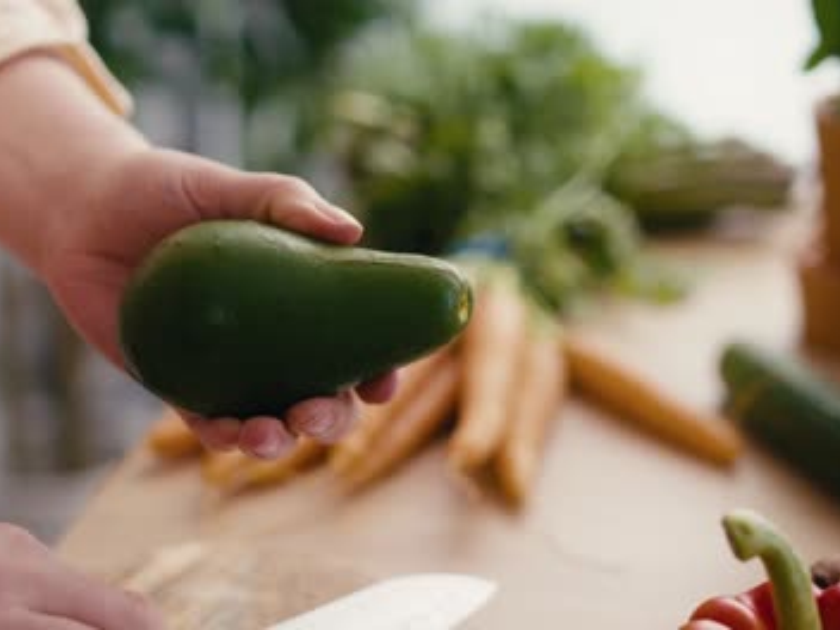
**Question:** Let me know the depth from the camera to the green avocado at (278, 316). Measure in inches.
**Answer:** 30.2 in.

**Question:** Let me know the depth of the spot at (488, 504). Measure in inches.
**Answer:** 39.3 in.

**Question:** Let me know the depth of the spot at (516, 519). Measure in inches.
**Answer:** 38.8 in.

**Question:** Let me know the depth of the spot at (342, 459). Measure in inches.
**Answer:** 39.5 in.

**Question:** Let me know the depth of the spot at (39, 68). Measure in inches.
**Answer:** 35.1 in.

